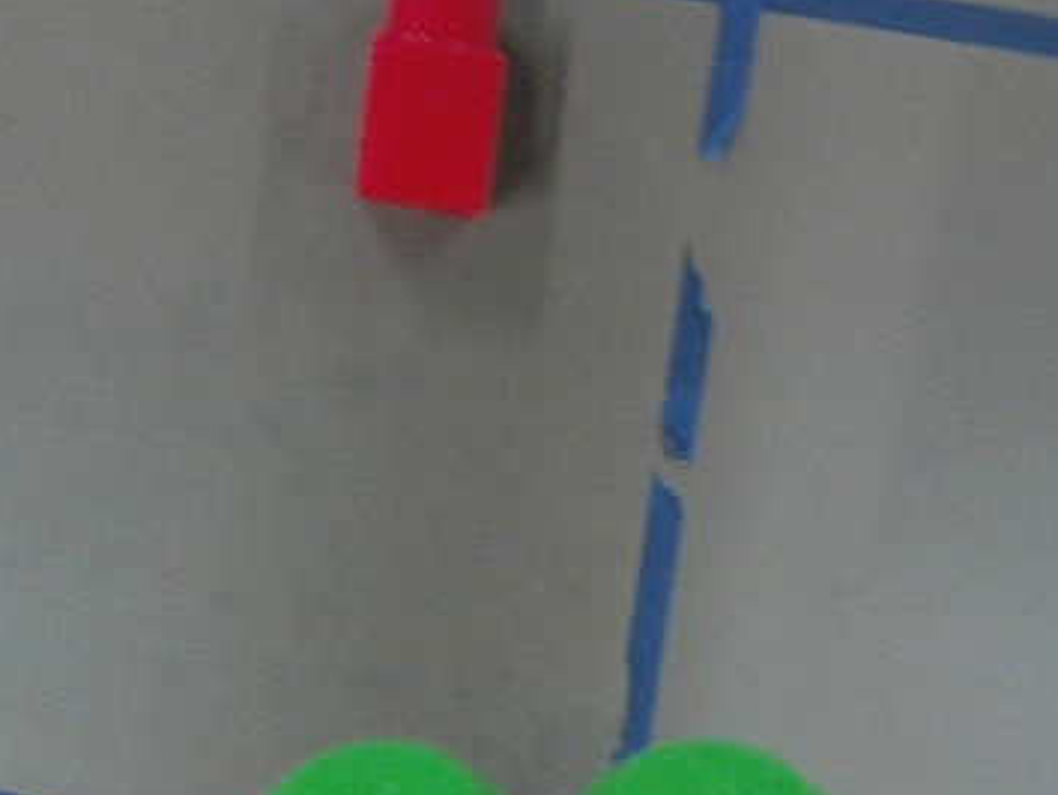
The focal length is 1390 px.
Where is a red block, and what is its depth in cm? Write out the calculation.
Position in the image: (434, 94)
Edges: (371, 75), (502, 91)
Apparent size = √((502 − 371)² + (91 − 75)²) = 132 px
Actual size ≈ 3.0 cm
Distance = focal length × actual size ÷ apparent size = 1390 × 3.0 ÷ 132 = 31.6 cm
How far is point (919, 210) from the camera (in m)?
0.36
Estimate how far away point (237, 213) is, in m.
0.35
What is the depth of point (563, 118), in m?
0.35
